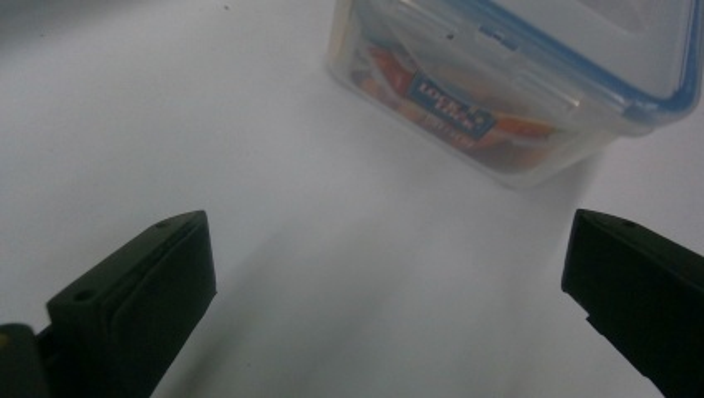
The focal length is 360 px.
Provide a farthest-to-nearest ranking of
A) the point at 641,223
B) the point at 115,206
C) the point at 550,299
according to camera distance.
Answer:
the point at 641,223, the point at 550,299, the point at 115,206

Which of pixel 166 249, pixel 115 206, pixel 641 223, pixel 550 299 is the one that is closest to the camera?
pixel 166 249

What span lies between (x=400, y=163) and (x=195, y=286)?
10.2 cm

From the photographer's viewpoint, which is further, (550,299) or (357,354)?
(550,299)

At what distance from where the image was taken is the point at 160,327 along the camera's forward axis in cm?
6.6

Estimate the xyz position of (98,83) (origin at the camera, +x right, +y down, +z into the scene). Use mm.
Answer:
(-98, -45, 138)

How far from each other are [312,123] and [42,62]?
4.11 inches

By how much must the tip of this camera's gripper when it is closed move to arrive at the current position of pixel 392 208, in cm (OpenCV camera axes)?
(0.7, -0.4, 3.4)

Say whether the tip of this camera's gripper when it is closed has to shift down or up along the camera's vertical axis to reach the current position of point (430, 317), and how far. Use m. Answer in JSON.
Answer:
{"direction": "down", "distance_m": 0.037}

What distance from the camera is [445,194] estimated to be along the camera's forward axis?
156 millimetres

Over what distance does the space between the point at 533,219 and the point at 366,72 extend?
99mm

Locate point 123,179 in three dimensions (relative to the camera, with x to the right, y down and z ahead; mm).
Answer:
(-81, -7, 127)

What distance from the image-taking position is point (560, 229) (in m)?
0.164

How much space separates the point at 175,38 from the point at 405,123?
10.7 cm

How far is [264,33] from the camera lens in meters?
0.165

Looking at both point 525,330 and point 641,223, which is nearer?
point 525,330

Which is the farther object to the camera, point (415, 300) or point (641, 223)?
point (641, 223)

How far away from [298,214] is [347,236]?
0.021 meters

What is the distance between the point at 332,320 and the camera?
126 millimetres

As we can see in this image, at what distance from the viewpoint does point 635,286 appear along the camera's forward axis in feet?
0.236

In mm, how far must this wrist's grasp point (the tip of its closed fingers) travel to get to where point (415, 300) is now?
41

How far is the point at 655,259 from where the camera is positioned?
6.8 centimetres

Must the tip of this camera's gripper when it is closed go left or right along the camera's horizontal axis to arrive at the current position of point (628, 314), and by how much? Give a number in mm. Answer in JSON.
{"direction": "right", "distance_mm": 48}

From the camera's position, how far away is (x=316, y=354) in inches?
4.75

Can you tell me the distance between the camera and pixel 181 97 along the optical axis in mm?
144

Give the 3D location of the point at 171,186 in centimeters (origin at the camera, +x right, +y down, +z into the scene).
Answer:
(-6.5, -0.5, 13.0)

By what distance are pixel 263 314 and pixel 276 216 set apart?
35mm
